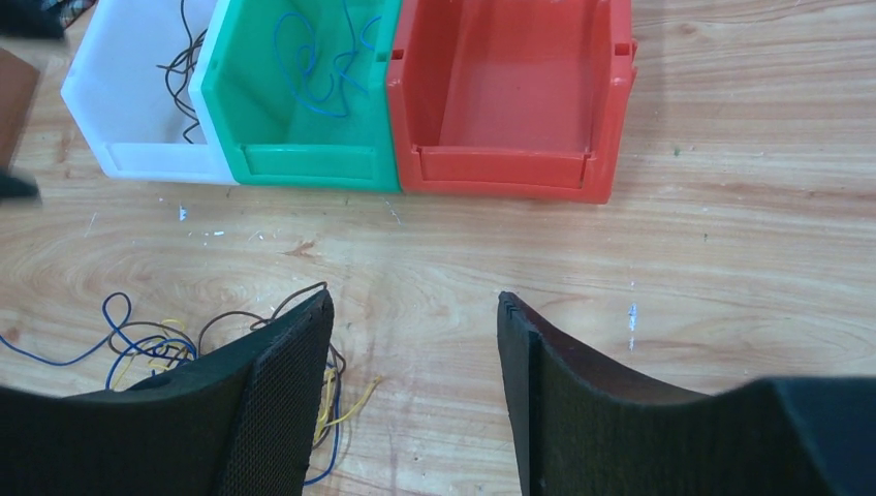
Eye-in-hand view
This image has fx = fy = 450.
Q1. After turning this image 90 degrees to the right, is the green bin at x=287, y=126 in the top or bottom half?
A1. top

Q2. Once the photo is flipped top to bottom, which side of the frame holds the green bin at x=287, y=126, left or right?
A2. left

